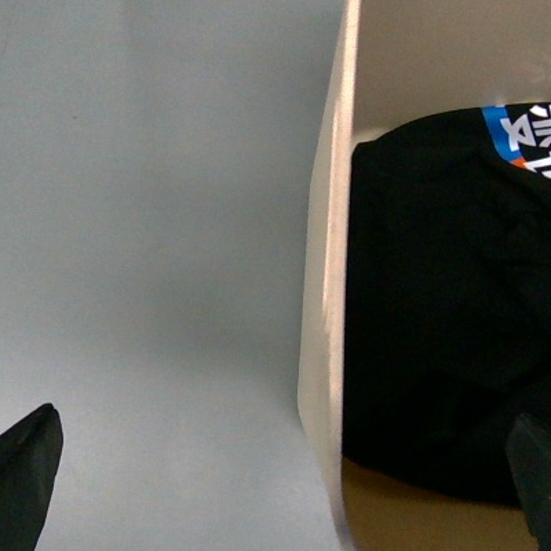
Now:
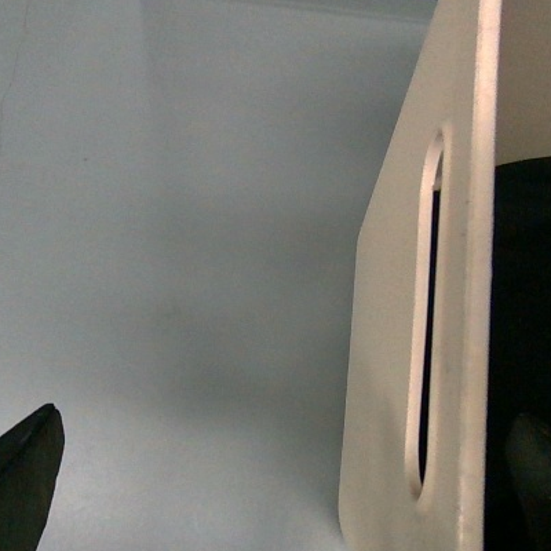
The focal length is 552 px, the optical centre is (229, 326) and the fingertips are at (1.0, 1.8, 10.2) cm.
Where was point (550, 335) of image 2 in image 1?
[460, 254]
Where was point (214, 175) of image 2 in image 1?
[188, 138]
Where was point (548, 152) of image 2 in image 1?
[463, 105]
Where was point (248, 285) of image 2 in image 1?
[222, 237]
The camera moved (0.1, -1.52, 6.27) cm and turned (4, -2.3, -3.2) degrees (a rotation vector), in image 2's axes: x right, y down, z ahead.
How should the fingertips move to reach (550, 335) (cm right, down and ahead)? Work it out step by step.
Match in image 1: (460, 254)
Lens distortion: small
Without the rotation = (460, 254) rotated by (-4, 2.3, 3.2) degrees = (488, 306)
Shift in x = 488 − 550 = -62 px
Pixels from centre = 488 − 229 = 259 px
Depth = (focal length × move right − pixels from centre × move ahead) ÷ shift = (552 × 0.1 − 259 × 6.27) ÷ (-62) = (55.2 − 1623.93) ÷ (-62) = -1568.73 ÷ (-62) = 25.3 cm
Right of the camera = (x − centre x) × depth ÷ focal length = (550 − 229) × 25.3 ÷ 552 = 14.7 cm
Down from the camera = (y − centre y) × depth ÷ focal length = (335 − 326) × 25.3 ÷ 552 = 0.4 cm
Offset = (right, down, depth) − fingertips = (14.7, 0.4, 25.3) − (1.0, 1.8, 10.2) = (13.7, -1.4, 15.1) cm
Between the fingers? no
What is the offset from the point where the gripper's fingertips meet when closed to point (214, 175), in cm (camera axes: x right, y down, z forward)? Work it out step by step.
Match in image 1: (188, 138)
Lens distortion: small
Without the rotation = (188, 138) rotated by (-4, 2.3, 3.2) degrees = (220, 179)
Shift in x = 220 − 214 = 6 px, too small to triangulate
Estimated depth ≈ 33.4 cm
Right of the camera = (x − centre x) × depth ÷ focal length = (214 − 229) × 33.4 ÷ 552 = -0.9 cm
Down from the camera = (y − centre y) × depth ÷ focal length = (175 − 326) × 33.4 ÷ 552 = -9.1 cm
Offset = (right, down, depth) − fingertips = (-0.9, -9.1, 33.4) − (1.0, 1.8, 10.2) = (-1.9, -10.9, 23.2) cm
Between the fingers? no
